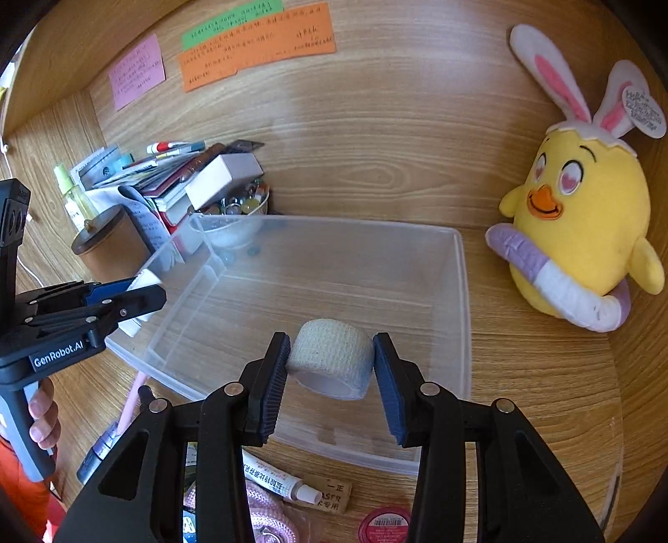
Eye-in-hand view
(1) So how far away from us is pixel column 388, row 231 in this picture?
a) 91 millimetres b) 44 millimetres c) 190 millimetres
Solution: c
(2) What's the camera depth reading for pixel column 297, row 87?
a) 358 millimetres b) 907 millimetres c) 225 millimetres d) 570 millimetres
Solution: c
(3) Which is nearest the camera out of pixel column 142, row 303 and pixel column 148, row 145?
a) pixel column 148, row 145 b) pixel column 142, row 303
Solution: b
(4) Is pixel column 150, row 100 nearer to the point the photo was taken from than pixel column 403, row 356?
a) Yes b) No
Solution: b
